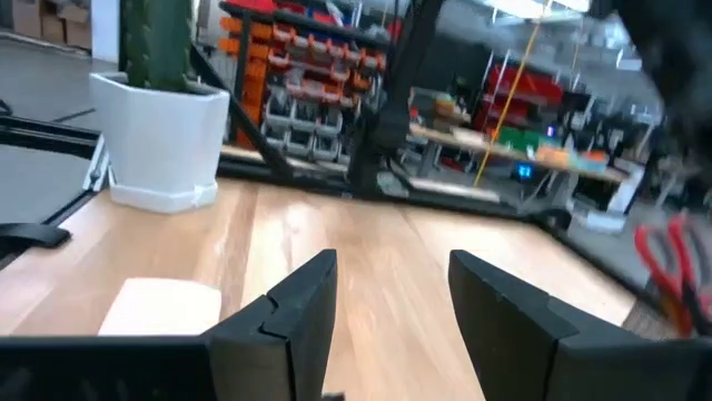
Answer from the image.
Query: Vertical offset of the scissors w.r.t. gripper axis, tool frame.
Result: 115 mm down
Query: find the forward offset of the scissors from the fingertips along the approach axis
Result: around 160 mm
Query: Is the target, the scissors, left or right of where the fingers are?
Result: right
